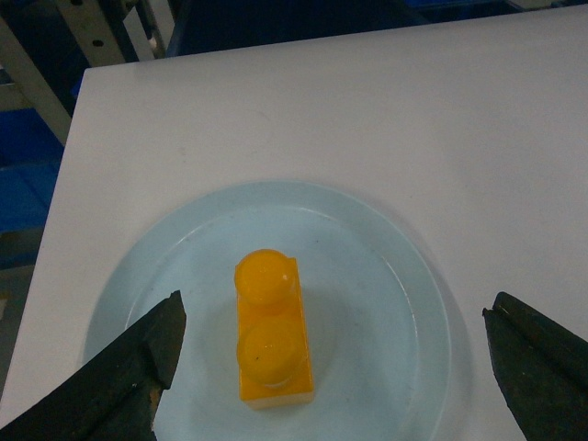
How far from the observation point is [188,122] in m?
0.30

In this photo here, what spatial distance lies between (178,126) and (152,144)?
26 mm

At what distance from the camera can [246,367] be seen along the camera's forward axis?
0.14m

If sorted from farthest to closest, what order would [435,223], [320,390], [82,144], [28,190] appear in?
[28,190] > [82,144] > [435,223] > [320,390]

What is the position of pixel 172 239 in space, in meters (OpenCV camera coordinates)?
(-0.079, 0.006, 0.229)

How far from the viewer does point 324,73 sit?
336 mm

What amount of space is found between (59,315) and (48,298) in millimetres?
15

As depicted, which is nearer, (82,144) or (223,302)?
(223,302)

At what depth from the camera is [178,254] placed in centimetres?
22.6

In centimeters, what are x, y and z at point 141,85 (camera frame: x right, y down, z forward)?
(-14.4, -13.1, 33.9)

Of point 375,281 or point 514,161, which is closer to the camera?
point 375,281

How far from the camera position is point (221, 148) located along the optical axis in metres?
0.28

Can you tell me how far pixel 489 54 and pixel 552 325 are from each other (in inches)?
13.62

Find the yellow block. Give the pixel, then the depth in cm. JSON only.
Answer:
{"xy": [268, 327], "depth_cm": 14.5}

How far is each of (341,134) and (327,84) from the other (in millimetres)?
65

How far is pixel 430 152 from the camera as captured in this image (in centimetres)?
27.5

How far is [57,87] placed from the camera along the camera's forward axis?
47.0 cm

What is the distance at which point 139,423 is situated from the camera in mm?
78
